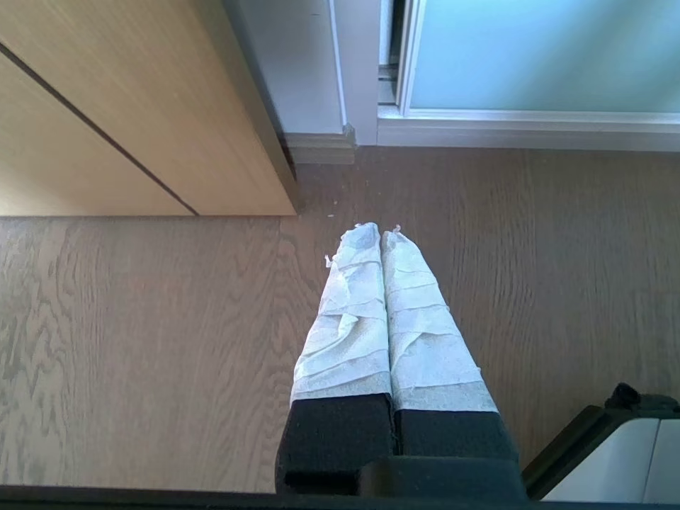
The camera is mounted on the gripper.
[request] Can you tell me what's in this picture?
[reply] A black gripper with its two fingers wrapped in white tape-like material points over a brown wood-grain floor, with a light wooden panel at the upper left, a frosted pane in a white frame at the upper right, and part of a black-and-white object at the lower right.
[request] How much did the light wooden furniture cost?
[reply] The photo can't show that.
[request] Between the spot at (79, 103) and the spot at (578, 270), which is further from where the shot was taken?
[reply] The spot at (578, 270), it's more distant.
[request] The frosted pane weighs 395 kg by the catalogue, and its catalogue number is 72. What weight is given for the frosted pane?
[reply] 395 kg
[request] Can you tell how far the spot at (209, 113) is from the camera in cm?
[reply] Its depth is about 40.7 centimeters.
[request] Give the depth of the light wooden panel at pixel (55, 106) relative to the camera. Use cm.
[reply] It's about 39.9 centimeters away.
